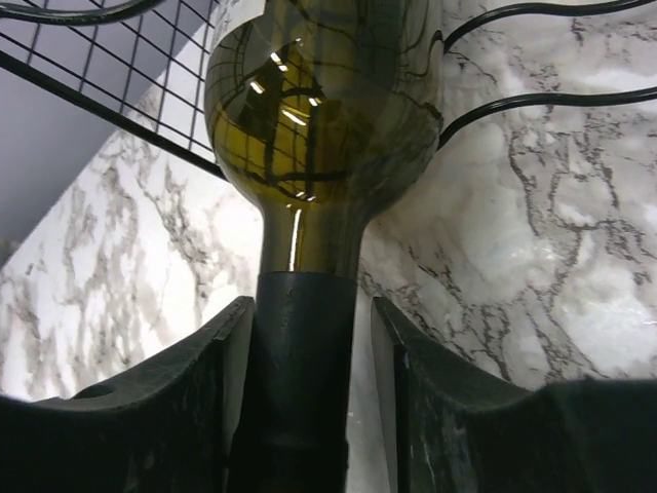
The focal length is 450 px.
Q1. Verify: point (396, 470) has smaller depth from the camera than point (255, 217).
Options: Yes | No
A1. Yes

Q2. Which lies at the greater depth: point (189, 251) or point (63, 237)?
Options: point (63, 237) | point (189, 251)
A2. point (63, 237)

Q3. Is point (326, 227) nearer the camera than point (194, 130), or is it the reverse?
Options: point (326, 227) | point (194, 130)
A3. point (326, 227)

